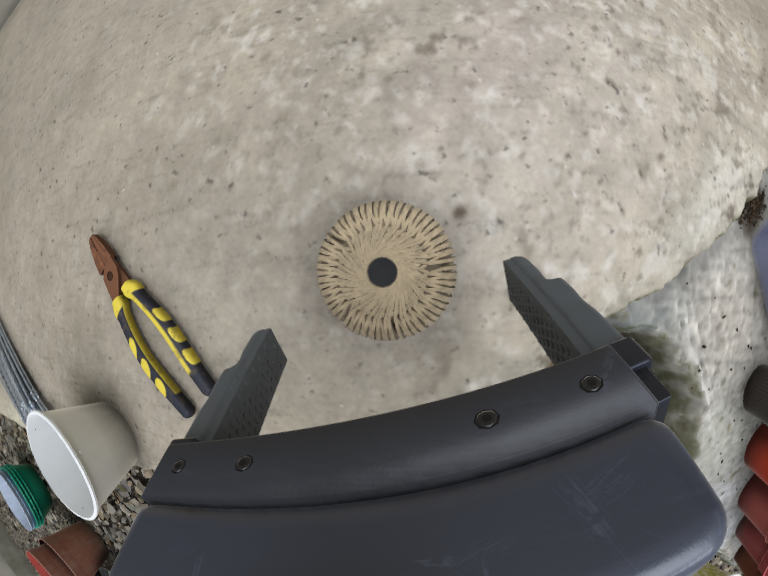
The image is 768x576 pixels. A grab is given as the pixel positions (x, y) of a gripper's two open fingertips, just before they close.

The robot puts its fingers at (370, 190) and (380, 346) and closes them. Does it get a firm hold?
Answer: Yes

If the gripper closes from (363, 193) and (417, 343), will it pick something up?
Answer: Yes

